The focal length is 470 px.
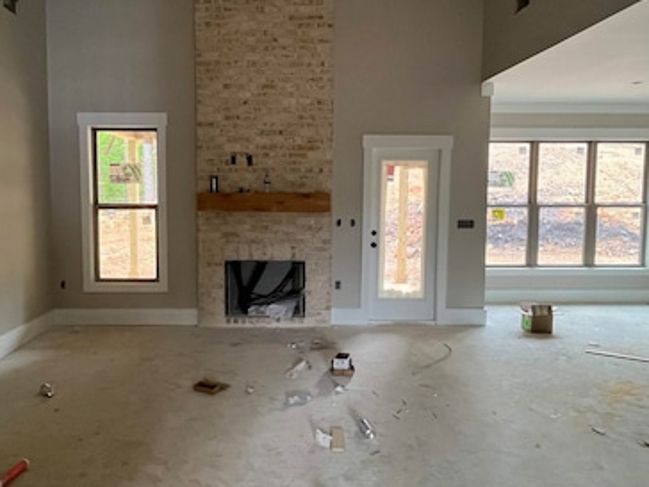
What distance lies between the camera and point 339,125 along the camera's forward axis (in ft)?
17.7

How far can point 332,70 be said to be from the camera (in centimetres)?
527

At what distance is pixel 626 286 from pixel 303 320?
15.7 ft

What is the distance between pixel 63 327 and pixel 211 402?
270cm

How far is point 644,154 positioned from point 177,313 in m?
6.78

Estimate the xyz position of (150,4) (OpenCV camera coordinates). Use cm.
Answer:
(-197, -269, 499)

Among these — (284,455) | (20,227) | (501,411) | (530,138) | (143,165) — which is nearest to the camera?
(284,455)

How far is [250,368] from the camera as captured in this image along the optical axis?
4.19 metres

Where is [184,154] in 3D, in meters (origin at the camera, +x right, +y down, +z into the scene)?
(-1.63, -1.04, 5.22)

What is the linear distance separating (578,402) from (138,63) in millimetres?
5286

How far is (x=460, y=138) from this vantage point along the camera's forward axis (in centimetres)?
554

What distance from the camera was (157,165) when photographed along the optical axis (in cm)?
522

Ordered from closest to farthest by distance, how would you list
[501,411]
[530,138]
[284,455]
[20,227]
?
[284,455]
[501,411]
[20,227]
[530,138]

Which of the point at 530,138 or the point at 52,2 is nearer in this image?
the point at 52,2

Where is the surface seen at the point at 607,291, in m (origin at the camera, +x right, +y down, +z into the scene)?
(3.91, 0.64, 7.12)

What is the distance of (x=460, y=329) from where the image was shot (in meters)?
5.60

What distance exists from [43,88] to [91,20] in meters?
0.94

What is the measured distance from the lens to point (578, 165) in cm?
698

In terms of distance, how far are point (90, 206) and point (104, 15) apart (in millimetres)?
2155

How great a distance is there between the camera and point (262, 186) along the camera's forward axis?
529cm

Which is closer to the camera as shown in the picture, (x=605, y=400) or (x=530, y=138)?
(x=605, y=400)

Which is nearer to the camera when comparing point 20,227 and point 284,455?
point 284,455

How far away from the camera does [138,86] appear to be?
5.09 meters
